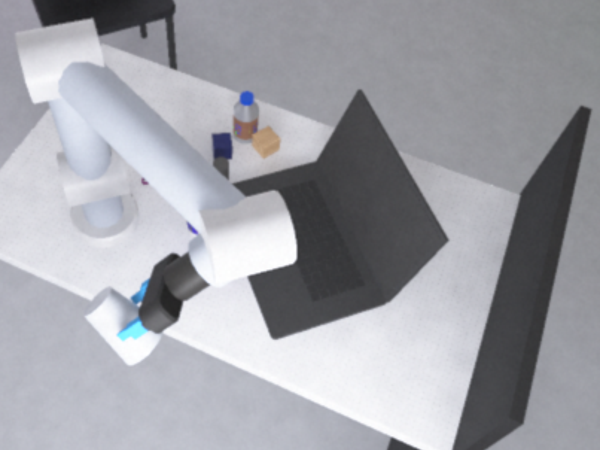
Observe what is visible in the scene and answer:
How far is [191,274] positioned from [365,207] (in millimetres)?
511

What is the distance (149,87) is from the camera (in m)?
1.547

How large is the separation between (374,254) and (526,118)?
163.1 centimetres

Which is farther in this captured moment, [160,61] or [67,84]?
[160,61]

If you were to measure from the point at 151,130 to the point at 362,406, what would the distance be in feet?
2.075

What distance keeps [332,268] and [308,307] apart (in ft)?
0.321

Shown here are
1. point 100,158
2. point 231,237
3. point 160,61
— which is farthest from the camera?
point 160,61

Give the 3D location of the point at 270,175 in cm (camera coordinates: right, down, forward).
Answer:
(-6.4, -10.8, 143.7)

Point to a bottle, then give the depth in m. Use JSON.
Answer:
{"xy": [244, 118], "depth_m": 1.413}

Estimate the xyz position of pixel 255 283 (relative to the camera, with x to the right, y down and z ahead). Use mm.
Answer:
(-87, 114, 1301)

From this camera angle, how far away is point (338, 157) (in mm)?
1393

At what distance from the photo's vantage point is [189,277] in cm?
91.9

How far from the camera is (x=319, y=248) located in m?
1.357

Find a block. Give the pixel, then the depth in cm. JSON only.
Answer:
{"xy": [265, 142], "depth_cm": 144.1}

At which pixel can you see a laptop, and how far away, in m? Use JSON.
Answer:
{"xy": [346, 228], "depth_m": 1.387}

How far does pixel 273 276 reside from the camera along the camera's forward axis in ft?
4.308

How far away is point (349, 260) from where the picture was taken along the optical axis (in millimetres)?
1349

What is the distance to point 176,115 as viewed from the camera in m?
1.511

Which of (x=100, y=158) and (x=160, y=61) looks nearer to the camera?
(x=100, y=158)

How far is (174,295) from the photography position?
3.064 feet

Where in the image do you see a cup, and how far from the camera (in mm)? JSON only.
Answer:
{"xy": [115, 319], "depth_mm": 960}
